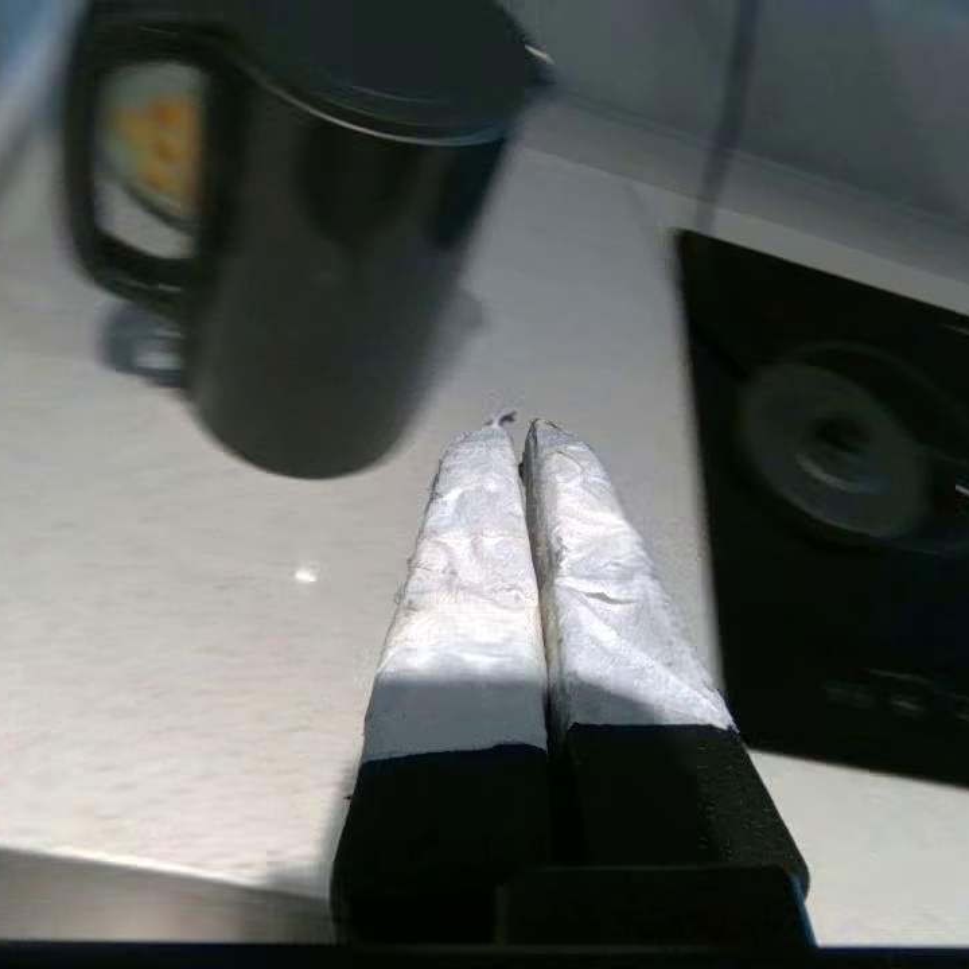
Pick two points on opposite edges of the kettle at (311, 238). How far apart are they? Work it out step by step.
Physical span ~ 17.5 cm
Endpoints: (70, 238), (470, 238)
Span in the image = 470 - 70 = 400 px
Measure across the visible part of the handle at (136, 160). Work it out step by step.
Physical span ~ 6.5 cm
Endpoints: (63, 152), (231, 172)
Span in the image = sqrt((231 - 63)**2 + (172 - 152)**2) = 169 px
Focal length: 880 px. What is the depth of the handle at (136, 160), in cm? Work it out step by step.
Depth = focal length * physical span / span in the image = 880 * 6.5 / 169 = 33.8 cm
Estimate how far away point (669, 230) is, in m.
0.702
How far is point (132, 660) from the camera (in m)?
0.407
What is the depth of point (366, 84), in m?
0.323
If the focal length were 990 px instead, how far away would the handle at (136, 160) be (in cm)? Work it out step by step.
Depth = focal length * physical span / span in the image = 990 * 6.5 / 169 = 38.1 cm
